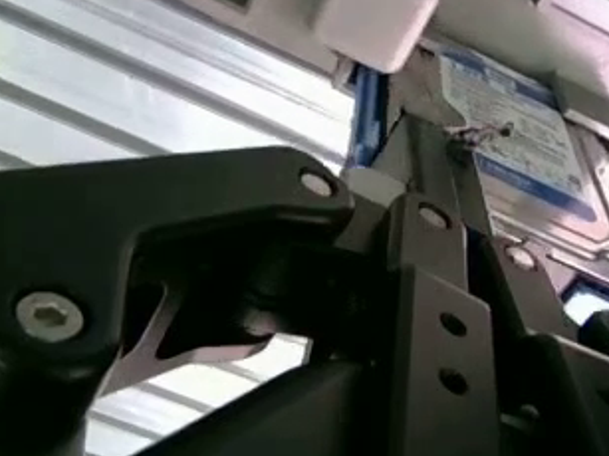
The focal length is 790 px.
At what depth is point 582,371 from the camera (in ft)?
0.308

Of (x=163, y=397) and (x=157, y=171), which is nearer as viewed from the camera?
(x=157, y=171)

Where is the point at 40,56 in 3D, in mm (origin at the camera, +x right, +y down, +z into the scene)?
(-125, -82, 383)

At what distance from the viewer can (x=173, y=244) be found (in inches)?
3.75

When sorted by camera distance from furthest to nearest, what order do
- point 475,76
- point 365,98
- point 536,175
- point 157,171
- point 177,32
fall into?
point 177,32 > point 475,76 > point 365,98 > point 536,175 > point 157,171

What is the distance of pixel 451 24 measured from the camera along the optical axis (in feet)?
1.129

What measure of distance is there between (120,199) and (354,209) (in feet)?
0.129

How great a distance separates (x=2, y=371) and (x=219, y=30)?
1.028ft

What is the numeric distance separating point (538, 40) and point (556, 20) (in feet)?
0.038

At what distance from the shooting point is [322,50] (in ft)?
1.183

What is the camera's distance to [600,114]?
33.1 centimetres

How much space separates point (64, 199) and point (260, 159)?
0.033 meters

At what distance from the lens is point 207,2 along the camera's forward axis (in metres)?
0.355

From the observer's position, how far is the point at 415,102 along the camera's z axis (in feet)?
0.888

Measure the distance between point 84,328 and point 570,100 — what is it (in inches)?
11.57

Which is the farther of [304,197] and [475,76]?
[475,76]

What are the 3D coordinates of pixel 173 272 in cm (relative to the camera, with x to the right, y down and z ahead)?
(-1.6, 0.6, 10.0)

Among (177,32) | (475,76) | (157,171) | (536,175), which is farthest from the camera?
(177,32)

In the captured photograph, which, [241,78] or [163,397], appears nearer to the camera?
[241,78]

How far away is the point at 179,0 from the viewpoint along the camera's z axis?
1.182 feet

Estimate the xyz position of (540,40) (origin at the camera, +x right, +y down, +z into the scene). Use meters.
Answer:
(0.106, -0.084, 0.343)

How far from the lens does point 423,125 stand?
159mm

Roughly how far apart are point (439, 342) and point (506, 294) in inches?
1.08
